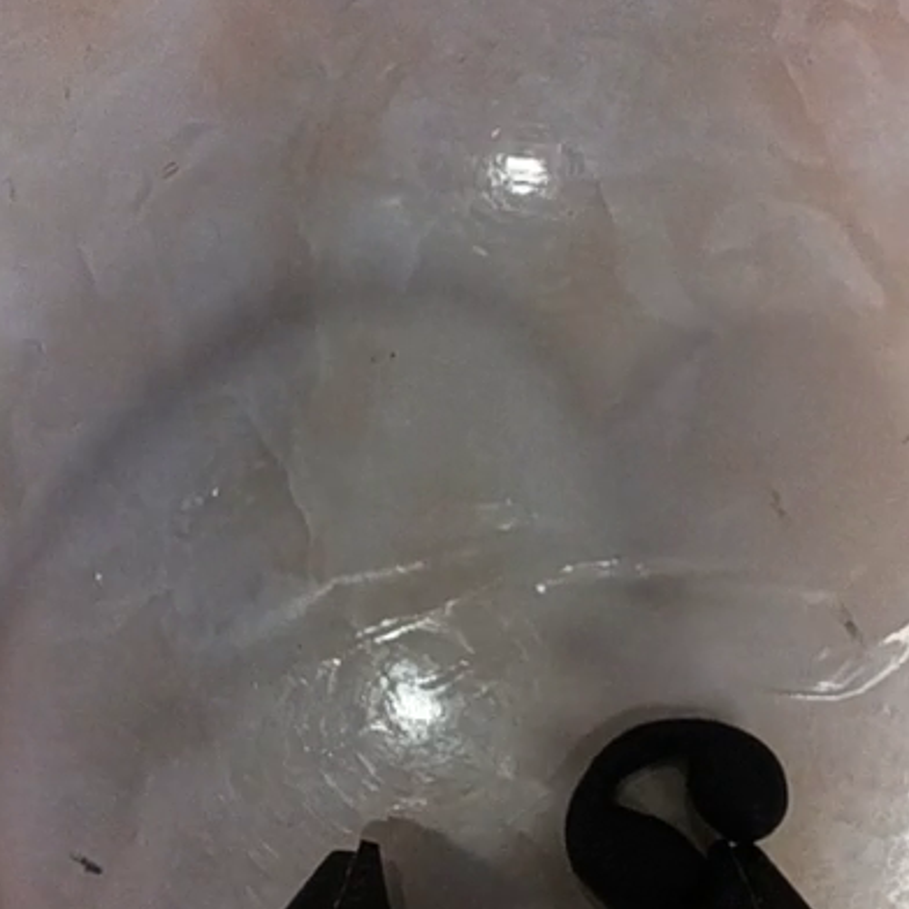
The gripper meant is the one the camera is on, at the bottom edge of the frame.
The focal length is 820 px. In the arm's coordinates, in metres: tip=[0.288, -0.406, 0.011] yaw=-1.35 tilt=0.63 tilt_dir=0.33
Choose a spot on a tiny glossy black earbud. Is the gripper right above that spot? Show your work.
Tiny glossy black earbud: pixel (638, 866)
Spot straight below the gripper: (543, 875)
Gap right in the picture ≈ 0.012 m
Gap up in the picture ≈ 0.001 m
Picture right, in the arm's axes = (cos(yaw), sin(yaw)) = (cos(-1.35), sin(-1.35)) = (0.219, -0.976)
Picture up, in the arm's axes = (-sin(yaw), cos(yaw)) = (0.976, 0.219)
Move = gap right × picture right + gap up × picture up = 0.012 × (0.219, -0.976) + 0.001 × (0.976, 0.219) = (0.004, -0.011) m
Goal = tip + move = (0.288, -0.406) + (0.004, -0.011) = (0.292, -0.417) m
Length of the move = √(0.004² + (-0.011)²) = 0.012 m
Lined up (within 0.02 m)? 0.012 < 0.02, so yes
